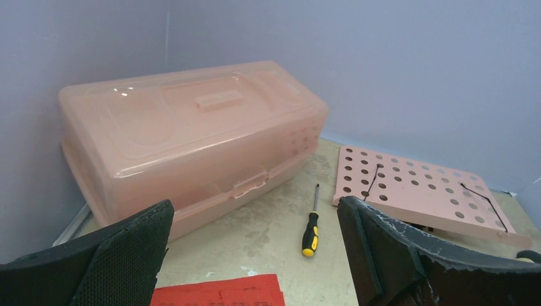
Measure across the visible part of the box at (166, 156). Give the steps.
True size: about 42.1 cm
Opposite edges: (70, 169), (318, 136)
Size in pixels = sqrt((318 - 70)^2 + (169 - 136)^2) = 250 px
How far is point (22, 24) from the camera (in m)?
0.301
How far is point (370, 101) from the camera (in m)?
0.764
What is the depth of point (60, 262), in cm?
6.6
